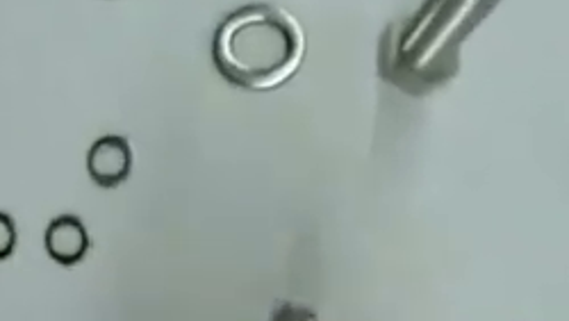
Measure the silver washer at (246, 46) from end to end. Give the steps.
Real size ≈ 3.4 cm
Endpoints: (215, 46), (303, 46)
Size in the image = 303 - 215 = 88 px
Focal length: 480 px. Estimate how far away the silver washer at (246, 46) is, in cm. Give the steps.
Depth = focal length × real size / size in the image = 480 × 3.4 / 88 = 18.5 cm
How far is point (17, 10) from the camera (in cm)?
18.3
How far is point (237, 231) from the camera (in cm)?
16.6
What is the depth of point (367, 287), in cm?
16.4
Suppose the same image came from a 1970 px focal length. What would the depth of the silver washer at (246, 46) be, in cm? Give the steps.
Depth = focal length × real size / size in the image = 1970 × 3.4 / 88 = 76.1 cm
